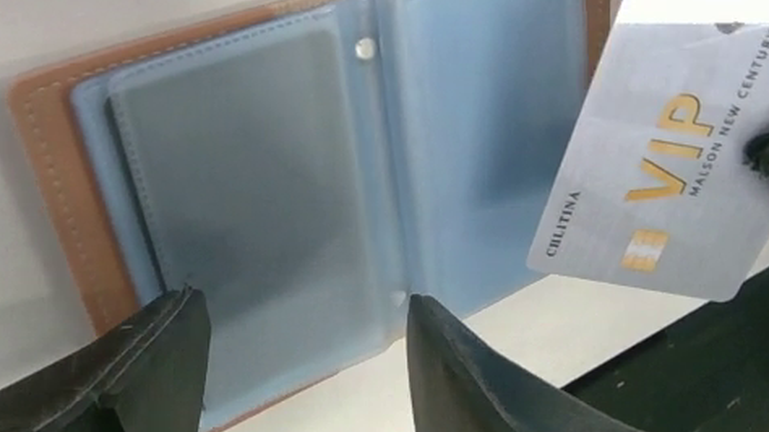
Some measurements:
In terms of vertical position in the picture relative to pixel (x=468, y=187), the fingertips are further down.
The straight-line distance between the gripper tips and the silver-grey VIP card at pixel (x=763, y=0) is 10.9 cm.
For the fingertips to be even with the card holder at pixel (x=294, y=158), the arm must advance 3.7 cm.
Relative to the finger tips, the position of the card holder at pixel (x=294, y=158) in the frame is higher.
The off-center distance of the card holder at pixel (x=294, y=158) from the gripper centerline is 0.3 cm left.
